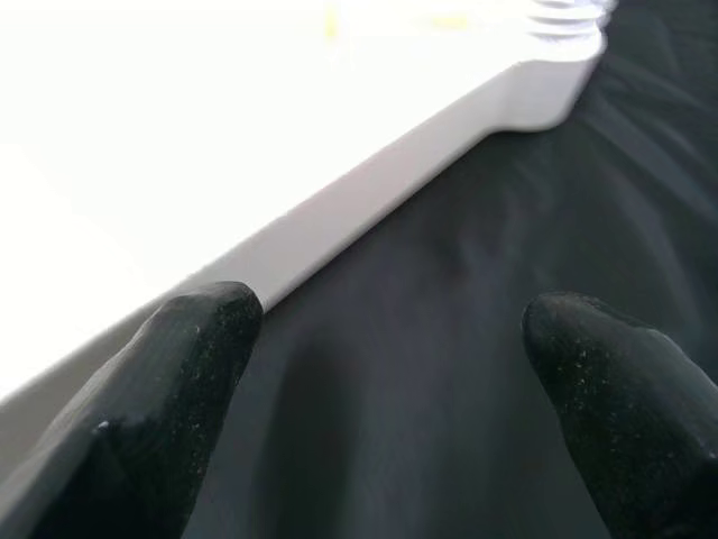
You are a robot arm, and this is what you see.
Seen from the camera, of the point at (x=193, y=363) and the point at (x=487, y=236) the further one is the point at (x=487, y=236).
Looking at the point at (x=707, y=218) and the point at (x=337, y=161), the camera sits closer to the point at (x=337, y=161).
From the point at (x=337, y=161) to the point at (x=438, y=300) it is 2.5 inches.
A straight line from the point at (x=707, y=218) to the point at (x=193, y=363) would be 9.3 inches long.
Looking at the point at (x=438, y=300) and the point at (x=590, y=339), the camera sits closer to the point at (x=590, y=339).
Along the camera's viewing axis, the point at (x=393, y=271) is 7.0 inches out.
